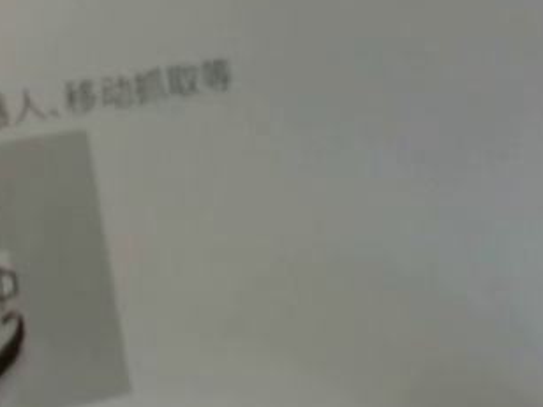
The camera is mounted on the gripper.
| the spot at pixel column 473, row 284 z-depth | 11.1 centimeters |
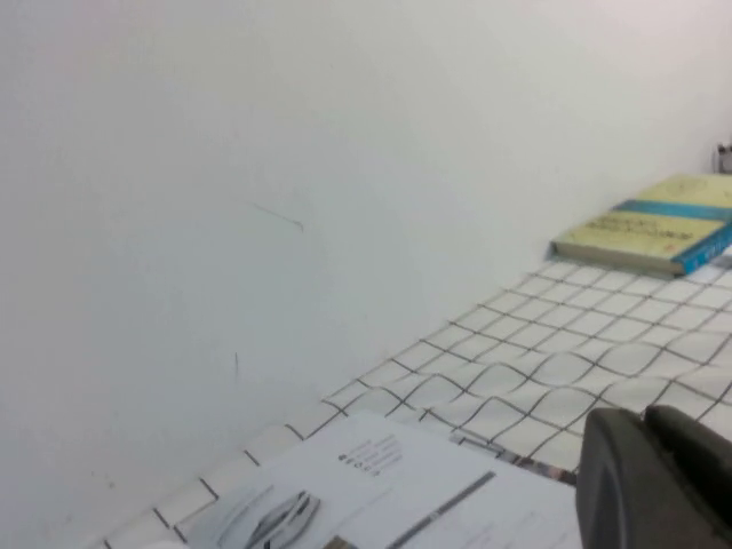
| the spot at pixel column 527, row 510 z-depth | 48.7 centimeters |
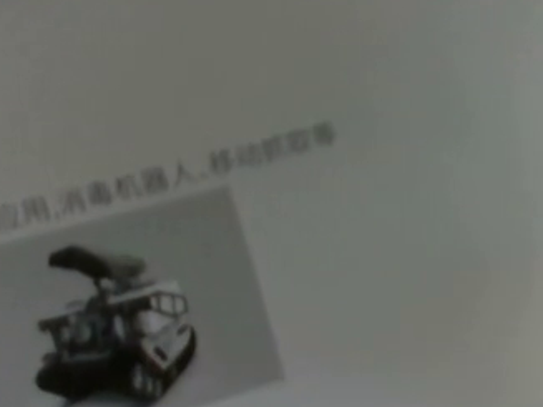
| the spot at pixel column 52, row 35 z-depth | 16.4 centimeters |
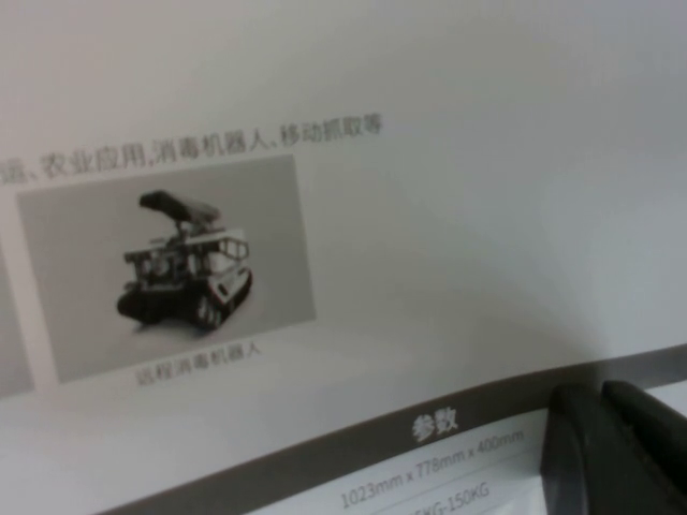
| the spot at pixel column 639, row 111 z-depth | 11.4 centimeters |
